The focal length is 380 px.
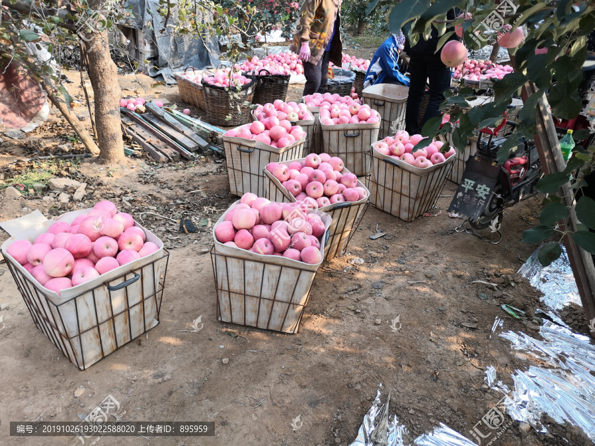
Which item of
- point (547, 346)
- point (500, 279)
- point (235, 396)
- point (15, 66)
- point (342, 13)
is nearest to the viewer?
point (235, 396)

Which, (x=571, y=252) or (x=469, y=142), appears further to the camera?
(x=469, y=142)

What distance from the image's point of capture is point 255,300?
241cm

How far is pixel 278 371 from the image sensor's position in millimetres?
2254

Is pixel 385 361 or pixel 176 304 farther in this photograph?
pixel 176 304

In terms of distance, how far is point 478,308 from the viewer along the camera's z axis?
2824mm

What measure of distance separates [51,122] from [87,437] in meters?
5.12

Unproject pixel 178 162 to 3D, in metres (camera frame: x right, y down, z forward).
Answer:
(-1.54, -0.78, 4.96)

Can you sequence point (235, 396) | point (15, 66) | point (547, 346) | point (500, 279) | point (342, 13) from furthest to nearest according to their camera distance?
point (342, 13), point (15, 66), point (500, 279), point (547, 346), point (235, 396)

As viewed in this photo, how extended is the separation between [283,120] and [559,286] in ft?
9.71

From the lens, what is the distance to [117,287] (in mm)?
2047

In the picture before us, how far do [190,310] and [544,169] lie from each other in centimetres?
238

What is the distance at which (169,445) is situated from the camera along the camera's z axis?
186cm

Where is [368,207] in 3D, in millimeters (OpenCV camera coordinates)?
(793, -170, 4289)

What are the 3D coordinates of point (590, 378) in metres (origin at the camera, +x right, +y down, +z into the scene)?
(1.74, 0.93, 2.28)

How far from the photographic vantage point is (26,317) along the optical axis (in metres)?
2.58

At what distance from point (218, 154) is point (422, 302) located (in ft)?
11.3

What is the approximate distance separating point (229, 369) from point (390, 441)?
3.15 ft

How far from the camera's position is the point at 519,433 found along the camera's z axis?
6.47 feet

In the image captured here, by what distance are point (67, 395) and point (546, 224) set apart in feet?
7.85

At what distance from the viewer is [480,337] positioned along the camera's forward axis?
2561mm

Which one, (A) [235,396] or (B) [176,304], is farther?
(B) [176,304]

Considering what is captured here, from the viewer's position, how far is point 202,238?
141 inches
